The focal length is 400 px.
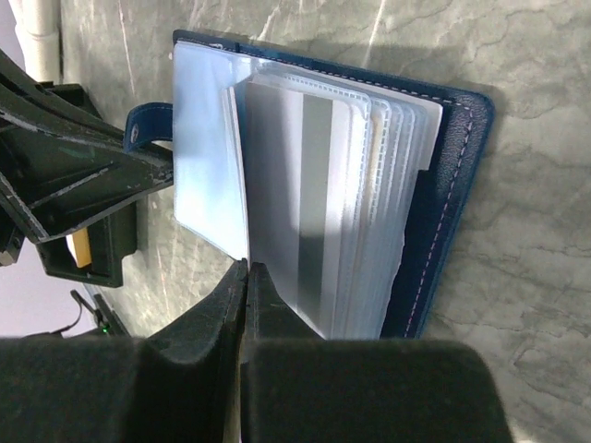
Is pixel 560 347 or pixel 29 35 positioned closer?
pixel 560 347

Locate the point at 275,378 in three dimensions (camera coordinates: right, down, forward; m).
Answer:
(-0.002, 0.012, 0.031)

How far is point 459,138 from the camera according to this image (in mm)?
99

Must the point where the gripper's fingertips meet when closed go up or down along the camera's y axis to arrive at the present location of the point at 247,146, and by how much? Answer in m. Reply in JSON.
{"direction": "up", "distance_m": 0.045}

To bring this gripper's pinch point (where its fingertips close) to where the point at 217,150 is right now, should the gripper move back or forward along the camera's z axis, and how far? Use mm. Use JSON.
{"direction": "forward", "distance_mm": 26}

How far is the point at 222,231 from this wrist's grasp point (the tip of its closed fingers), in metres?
0.046

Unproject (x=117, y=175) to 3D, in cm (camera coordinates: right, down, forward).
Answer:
(-9.5, -2.4, 20.6)

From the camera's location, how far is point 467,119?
0.097 metres

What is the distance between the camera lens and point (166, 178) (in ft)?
0.705

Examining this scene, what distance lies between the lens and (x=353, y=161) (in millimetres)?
105

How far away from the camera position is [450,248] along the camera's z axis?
0.111 meters

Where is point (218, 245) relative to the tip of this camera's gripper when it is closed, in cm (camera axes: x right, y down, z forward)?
(-2.1, -0.6, 4.7)

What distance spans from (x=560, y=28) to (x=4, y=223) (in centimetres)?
22.6

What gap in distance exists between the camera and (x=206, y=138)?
7.02 inches

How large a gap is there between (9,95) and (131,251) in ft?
0.686

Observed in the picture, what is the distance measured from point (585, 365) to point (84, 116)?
0.719 ft

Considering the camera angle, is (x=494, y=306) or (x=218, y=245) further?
(x=218, y=245)

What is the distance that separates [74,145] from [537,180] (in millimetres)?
191

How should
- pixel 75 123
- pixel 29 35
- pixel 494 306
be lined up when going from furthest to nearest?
pixel 29 35 → pixel 75 123 → pixel 494 306

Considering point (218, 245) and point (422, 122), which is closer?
point (422, 122)

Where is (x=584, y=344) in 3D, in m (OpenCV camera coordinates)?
(0.063, 0.027, 0.092)

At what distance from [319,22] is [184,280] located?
0.710 ft

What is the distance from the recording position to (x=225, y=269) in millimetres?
228

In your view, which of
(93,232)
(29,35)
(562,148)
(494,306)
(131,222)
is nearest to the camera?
(562,148)

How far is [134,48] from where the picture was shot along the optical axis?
24.5 centimetres

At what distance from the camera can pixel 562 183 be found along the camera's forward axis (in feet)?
0.284

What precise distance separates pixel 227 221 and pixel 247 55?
7.1cm
